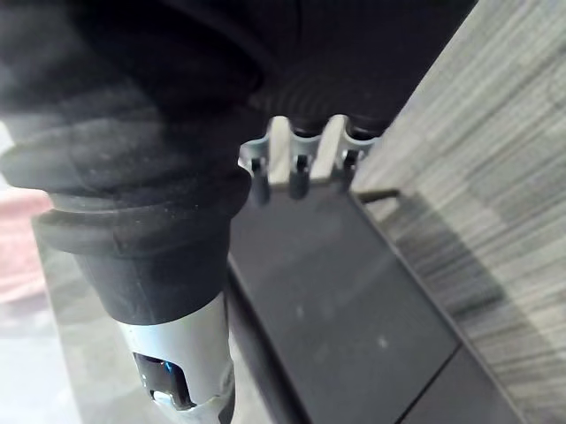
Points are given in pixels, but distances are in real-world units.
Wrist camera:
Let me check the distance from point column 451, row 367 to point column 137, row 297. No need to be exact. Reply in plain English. Straight-line distance, point column 451, row 367 to point column 137, row 297: 53 cm.
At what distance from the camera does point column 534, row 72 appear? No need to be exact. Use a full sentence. From where the picture was taken, point column 534, row 72 is about 45 cm away.
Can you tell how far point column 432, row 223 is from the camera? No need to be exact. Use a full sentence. Measured from the camera, point column 432, row 223 is 65 cm away.
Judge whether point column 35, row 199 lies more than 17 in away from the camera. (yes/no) yes
